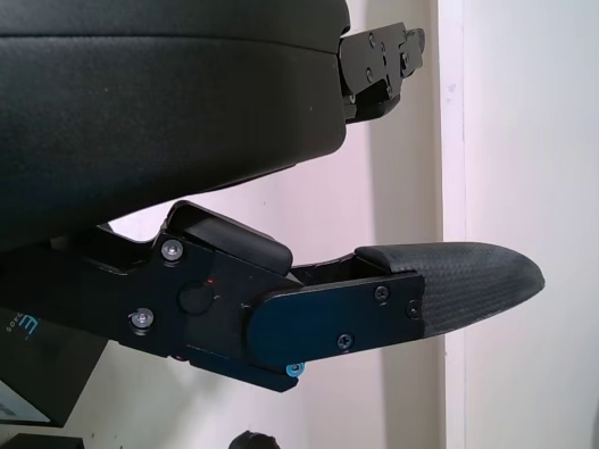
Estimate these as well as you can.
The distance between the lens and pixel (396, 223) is 61.3 cm.
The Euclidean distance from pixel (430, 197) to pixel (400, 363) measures 23.1 cm.
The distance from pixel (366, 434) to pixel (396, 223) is 30.0 cm.
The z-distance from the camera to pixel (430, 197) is 60.8 cm.
